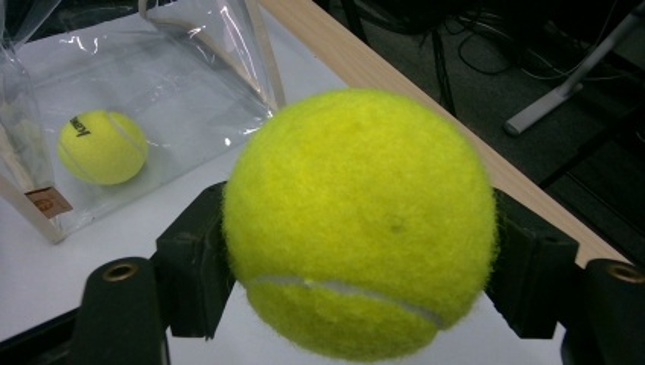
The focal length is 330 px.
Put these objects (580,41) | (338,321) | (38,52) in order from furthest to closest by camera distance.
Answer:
(580,41), (38,52), (338,321)

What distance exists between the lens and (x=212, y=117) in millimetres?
369

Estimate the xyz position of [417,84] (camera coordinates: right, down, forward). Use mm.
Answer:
(405, -413, 1397)

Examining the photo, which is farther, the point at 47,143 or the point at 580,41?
the point at 580,41

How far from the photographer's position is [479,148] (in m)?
0.410

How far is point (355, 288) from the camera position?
0.059m

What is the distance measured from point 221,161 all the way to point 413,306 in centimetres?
30.7

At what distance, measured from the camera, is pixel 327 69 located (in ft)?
1.414

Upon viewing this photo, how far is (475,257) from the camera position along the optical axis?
6.5 cm

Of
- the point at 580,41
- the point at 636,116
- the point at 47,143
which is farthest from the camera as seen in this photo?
the point at 580,41

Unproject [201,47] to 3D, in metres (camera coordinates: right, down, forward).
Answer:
(-0.157, -0.175, 0.429)

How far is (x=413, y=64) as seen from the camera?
1.460 meters

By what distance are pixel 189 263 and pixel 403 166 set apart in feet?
0.157

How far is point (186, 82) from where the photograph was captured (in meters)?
0.393

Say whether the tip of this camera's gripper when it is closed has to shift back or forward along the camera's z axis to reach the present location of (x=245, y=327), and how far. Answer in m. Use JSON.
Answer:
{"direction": "forward", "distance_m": 0.148}

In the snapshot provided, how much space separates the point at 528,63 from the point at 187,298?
6.062 ft

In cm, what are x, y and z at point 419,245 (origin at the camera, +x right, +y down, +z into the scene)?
(1.8, 1.2, 6.0)

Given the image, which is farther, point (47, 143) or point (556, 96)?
point (556, 96)

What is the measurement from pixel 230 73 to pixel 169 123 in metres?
0.101

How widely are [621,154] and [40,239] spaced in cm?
171.2

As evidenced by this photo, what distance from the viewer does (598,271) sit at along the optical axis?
2.49 inches

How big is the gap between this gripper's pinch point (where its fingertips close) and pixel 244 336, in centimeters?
19.7

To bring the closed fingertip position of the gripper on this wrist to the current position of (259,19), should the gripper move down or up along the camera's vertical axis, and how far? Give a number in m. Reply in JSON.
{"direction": "up", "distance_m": 0.155}

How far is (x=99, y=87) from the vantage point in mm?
379

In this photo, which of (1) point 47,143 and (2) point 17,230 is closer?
(2) point 17,230

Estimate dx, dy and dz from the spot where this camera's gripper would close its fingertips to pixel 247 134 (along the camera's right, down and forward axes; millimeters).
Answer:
(-90, -58, 249)

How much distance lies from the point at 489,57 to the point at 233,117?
1536 millimetres
